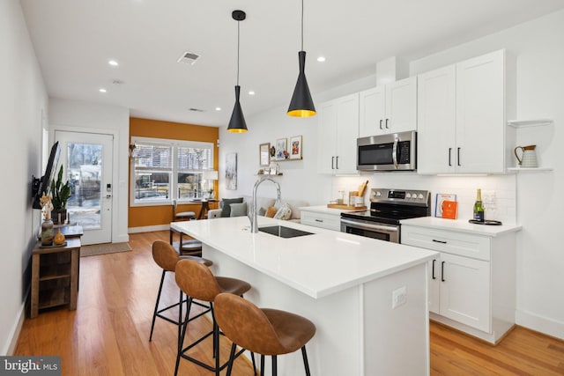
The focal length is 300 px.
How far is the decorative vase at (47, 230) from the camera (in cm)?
309.2
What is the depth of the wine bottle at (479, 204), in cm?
292.1
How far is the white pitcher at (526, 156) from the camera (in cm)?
266.8
